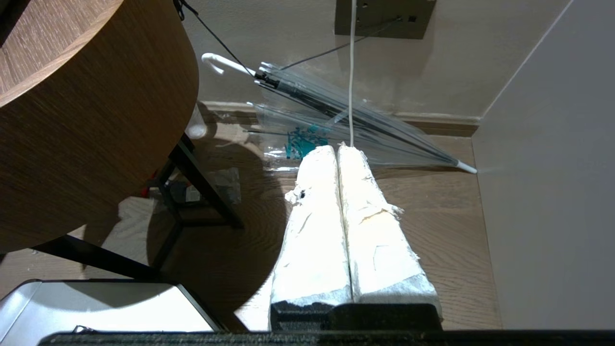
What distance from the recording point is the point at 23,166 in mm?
235

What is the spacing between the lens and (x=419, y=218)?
0.737m

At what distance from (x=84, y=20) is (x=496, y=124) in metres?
0.768

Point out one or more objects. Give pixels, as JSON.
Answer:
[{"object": "clear umbrella", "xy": [336, 115]}]

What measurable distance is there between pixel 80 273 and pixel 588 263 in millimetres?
966

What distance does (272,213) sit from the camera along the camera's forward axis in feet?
2.493

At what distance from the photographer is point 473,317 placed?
2.104 feet

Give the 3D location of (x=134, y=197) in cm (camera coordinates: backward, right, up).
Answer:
(-79.5, -45.1, -5.7)

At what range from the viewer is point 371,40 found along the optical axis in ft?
2.022

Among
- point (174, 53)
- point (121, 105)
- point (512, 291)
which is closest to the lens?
point (121, 105)

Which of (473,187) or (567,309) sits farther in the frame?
(473,187)

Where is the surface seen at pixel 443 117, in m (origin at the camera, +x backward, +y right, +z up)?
(-0.805, 0.351, 0.153)

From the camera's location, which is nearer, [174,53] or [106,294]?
[174,53]

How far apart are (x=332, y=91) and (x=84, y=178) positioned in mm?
531

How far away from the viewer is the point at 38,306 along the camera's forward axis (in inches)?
17.45

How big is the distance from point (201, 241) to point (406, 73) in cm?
61.4

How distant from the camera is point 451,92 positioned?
72.6 centimetres

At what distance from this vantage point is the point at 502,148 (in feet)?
2.221
